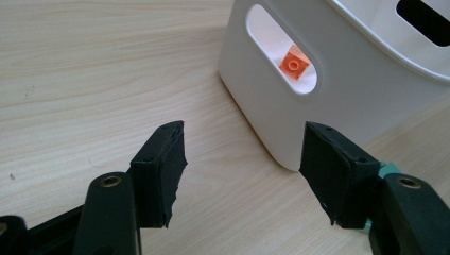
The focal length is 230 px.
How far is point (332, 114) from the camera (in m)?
0.152
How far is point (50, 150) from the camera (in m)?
0.186
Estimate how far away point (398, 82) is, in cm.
11.6
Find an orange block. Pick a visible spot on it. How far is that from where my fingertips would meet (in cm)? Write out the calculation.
Where the fingertips would meet: at (245, 140), depth ≈ 11.2 cm
Orange block: at (295, 63), depth ≈ 30.0 cm
Forward = object depth − fingertip depth = 30.0 − 11.2 = 18.8 cm
Right of the fingertips ≈ 8.3 cm
Down from the fingertips ≈ -9.0 cm
Total distance = √(forward² + right² + down²) = √(18.8² + 8.3² + (-9.0)²) = 22.4 cm
